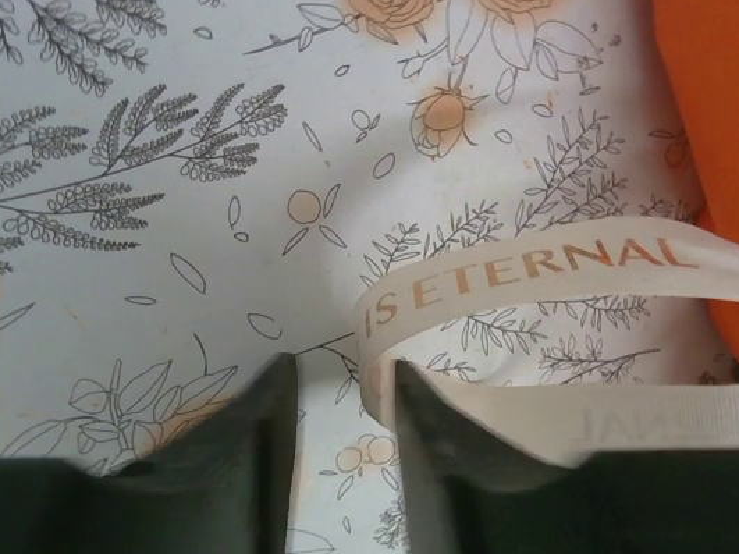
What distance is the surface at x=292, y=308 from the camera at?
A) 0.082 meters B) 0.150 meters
B
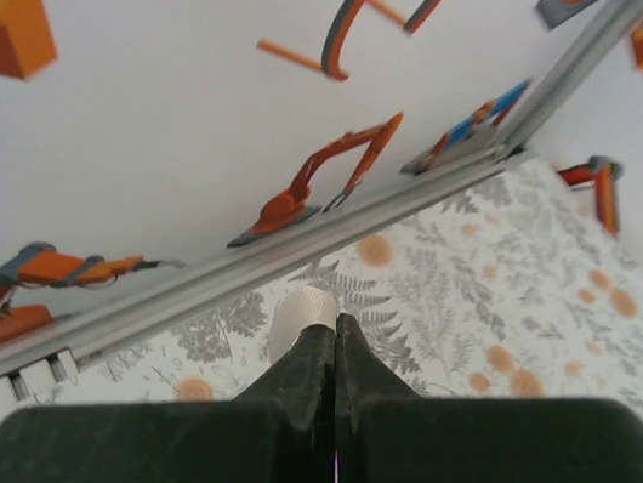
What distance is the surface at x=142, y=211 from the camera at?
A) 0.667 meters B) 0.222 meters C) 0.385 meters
C
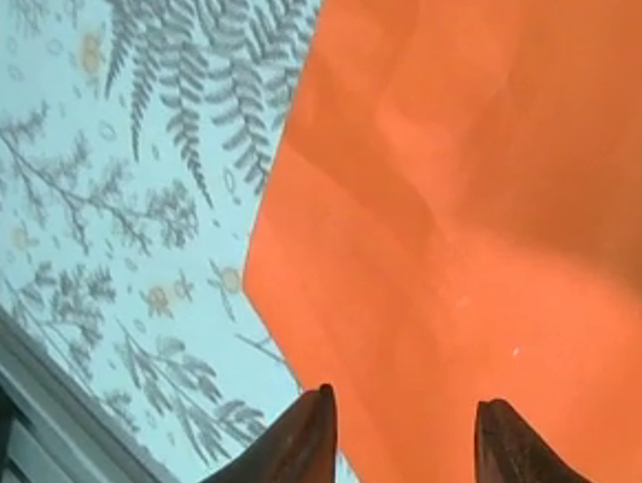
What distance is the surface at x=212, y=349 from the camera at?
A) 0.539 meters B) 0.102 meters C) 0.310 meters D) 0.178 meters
C
